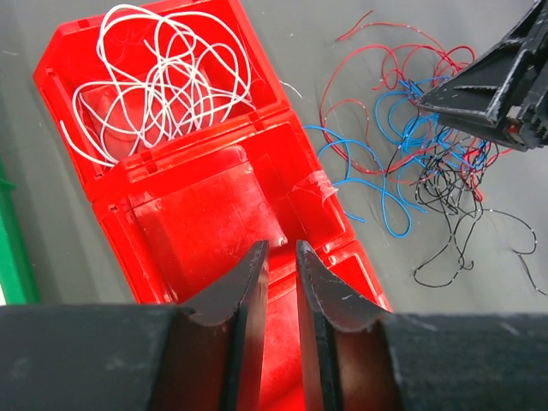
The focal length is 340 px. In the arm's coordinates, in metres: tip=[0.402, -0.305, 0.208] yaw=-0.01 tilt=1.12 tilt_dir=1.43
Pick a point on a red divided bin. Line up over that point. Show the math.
Red divided bin: at (183, 205)
Going straight down, the gripper lands at: (232, 268)
Offset right in the picture: about -0.050 m
Offset up in the picture: about 0.059 m
Picture right, in the arm's axes = (cos(yaw), sin(yaw)) = (cos(-0.01), sin(-0.01)) = (1.000, -0.010)
Picture up, in the arm's axes = (-sin(yaw), cos(yaw)) = (0.010, 1.000)
Move = offset right * picture right + offset up * picture up = -0.050 * (1.000, -0.010) + 0.059 * (0.010, 1.000) = (-0.049, 0.059) m
Goal = tip + move = (0.402, -0.305) + (-0.049, 0.059) = (0.353, -0.246) m
Distance to move = sqrt((-0.049)^2 + 0.059^2) = 0.077 m
Lined up already (within 0.02 m)? 0.077 >= 0.02, so no
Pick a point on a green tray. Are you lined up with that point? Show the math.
Green tray: at (18, 284)
Going straight down, the gripper lands at: (232, 268)
Offset right in the picture: about -0.154 m
Offset up in the picture: about -0.017 m
Picture right, in the arm's axes = (cos(yaw), sin(yaw)) = (cos(-0.01), sin(-0.01)) = (1.000, -0.010)
Picture up, in the arm's axes = (-sin(yaw), cos(yaw)) = (0.010, 1.000)
Move = offset right * picture right + offset up * picture up = -0.154 * (1.000, -0.010) + (-0.017) * (0.010, 1.000) = (-0.154, -0.015) m
Goal = tip + move = (0.402, -0.305) + (-0.154, -0.015) = (0.248, -0.320) m
Distance to move = sqrt((-0.154)^2 + (-0.015)^2) = 0.155 m
Lined up (within 0.02 m)? 0.155 >= 0.02, so no
